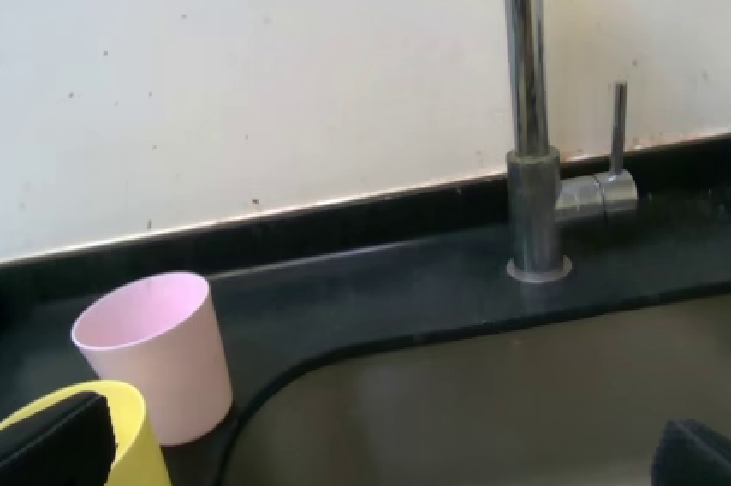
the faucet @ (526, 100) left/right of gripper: right
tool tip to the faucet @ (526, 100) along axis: 0.306 metres
